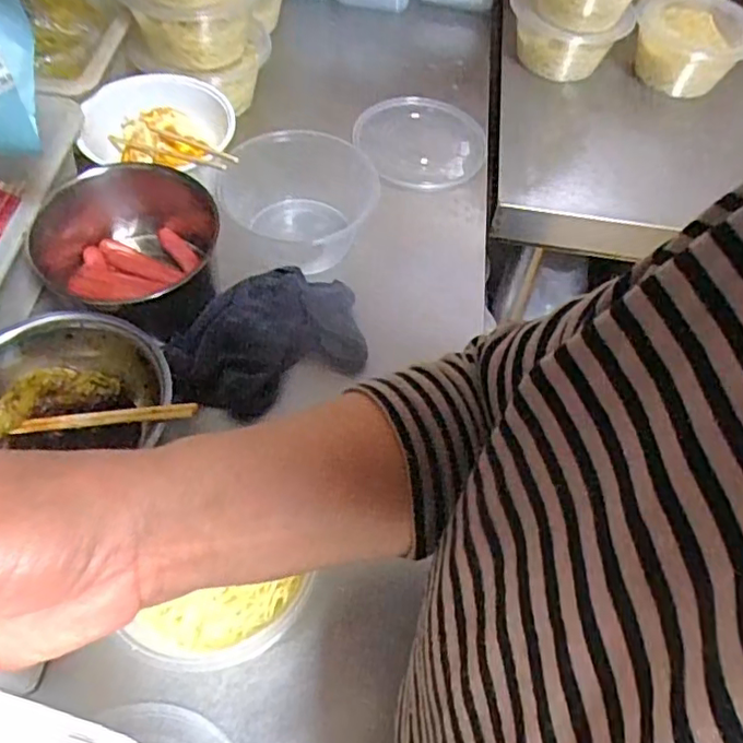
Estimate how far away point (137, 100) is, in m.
0.677
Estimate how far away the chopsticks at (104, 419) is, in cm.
53.7
